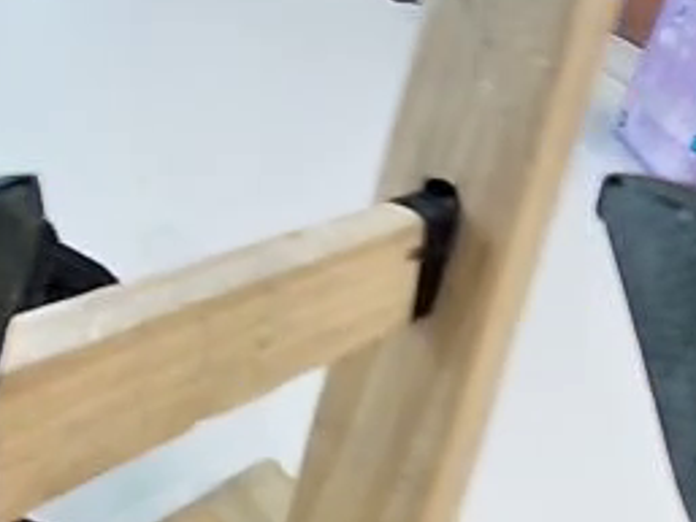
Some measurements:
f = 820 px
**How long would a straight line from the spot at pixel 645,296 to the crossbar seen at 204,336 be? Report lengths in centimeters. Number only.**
6.9

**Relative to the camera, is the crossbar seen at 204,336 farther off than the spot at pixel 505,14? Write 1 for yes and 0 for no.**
0

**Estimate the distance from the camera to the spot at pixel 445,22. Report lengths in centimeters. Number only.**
16.4

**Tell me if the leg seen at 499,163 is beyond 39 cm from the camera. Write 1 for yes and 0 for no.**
0

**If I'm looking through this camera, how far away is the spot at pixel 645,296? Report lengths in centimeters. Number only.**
9.4

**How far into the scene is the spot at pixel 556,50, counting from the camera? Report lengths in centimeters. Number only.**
15.0

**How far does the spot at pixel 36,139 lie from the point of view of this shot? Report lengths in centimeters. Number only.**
38.6

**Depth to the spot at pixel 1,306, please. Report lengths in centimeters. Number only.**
8.6

